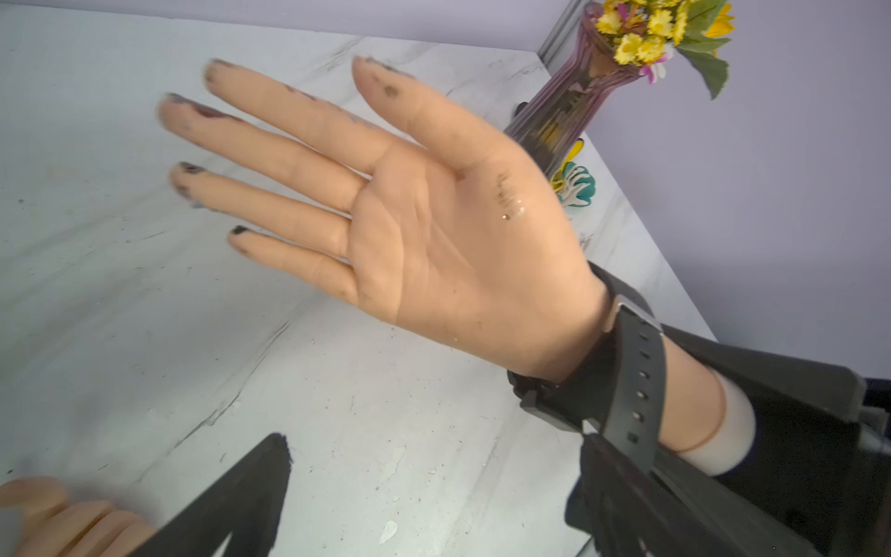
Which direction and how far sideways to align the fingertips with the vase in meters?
0.143 metres to the right to line up with the vase.
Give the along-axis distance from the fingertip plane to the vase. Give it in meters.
Close to 0.389 metres.
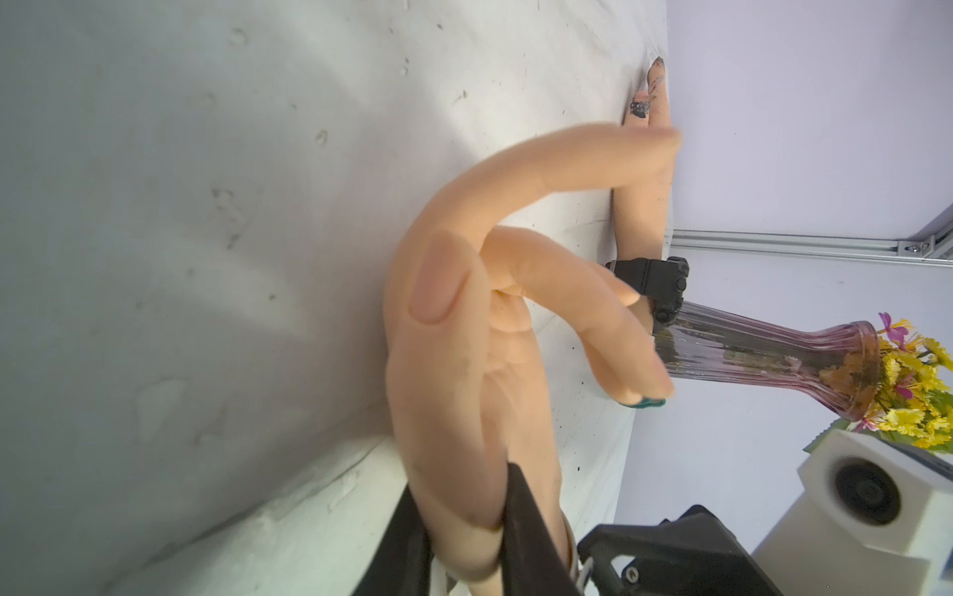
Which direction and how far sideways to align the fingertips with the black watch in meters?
0.149 metres to the right to line up with the black watch.
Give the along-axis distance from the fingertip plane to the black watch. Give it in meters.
Close to 0.178 metres.
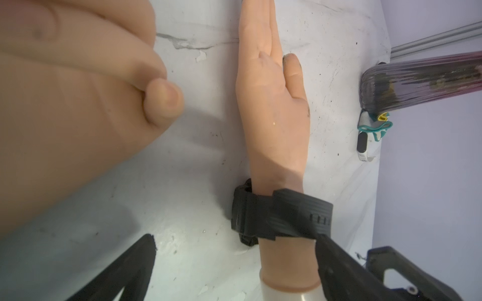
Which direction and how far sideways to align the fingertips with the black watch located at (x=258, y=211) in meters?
0.015 metres to the right to line up with the black watch located at (x=258, y=211).
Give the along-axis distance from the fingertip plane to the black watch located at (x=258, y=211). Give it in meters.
Close to 0.024 metres.
